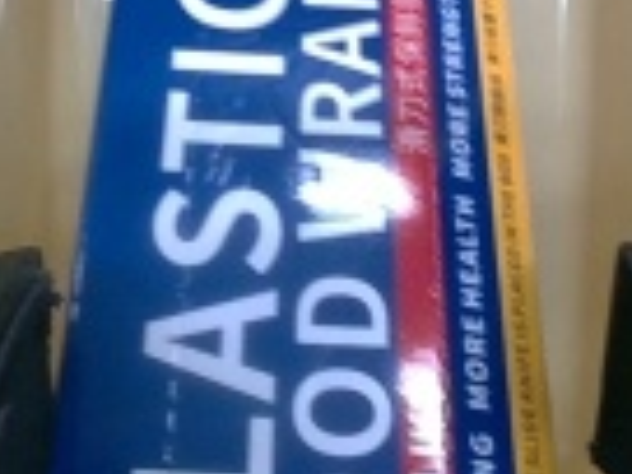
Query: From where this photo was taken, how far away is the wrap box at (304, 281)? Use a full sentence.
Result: The wrap box at (304, 281) sits 10.4 centimeters from the camera.
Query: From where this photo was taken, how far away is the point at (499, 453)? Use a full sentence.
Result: The point at (499, 453) sits 9.4 centimeters from the camera.
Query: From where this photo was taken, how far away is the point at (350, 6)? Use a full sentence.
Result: The point at (350, 6) sits 13.3 centimeters from the camera.
